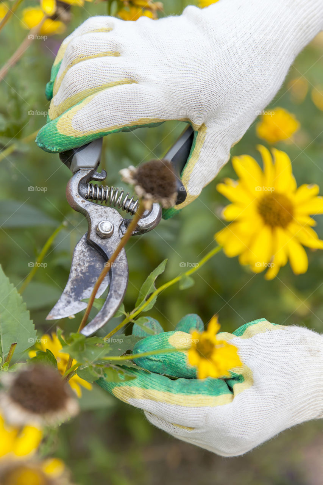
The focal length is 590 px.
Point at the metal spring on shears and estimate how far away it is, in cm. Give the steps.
Pixel: (111, 197)
Endpoints: (87, 188), (138, 206)
Apparent span = sqrt((138 - 87)**2 + (206 - 188)**2) = 54 px
Physical span ~ 4.1 cm
Distance from the camera = focal length * physical span / apparent span = 590 * 4.1 / 54 = 44.8 cm
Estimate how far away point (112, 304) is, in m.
0.404
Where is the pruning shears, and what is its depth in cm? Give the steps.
Pixel: (105, 229)
Endpoints: (82, 332), (188, 127)
Apparent span = sqrt((188 - 82)**2 + (332 - 127)**2) = 231 px
Physical span ~ 17.3 cm
Distance from the camera = focal length * physical span / apparent span = 590 * 17.3 / 231 = 44.2 cm
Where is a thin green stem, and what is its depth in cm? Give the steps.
Pixel: (162, 288)
Endpoints: (104, 337), (220, 246)
Apparent span = sqrt((220 - 104)**2 + (337 - 246)**2) = 147 px
Physical span ~ 10.1 cm
Distance from the camera = focal length * physical span / apparent span = 590 * 10.1 / 147 = 40.5 cm
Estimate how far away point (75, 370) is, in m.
0.411
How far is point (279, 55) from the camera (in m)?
0.528
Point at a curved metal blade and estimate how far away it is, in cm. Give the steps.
Pixel: (112, 294)
Endpoints: (88, 336), (124, 251)
Apparent span = sqrt((124 - 88)**2 + (336 - 251)**2) = 92 px
Physical span ~ 6.4 cm
Distance from the camera = focal length * physical span / apparent span = 590 * 6.4 / 92 = 41.0 cm
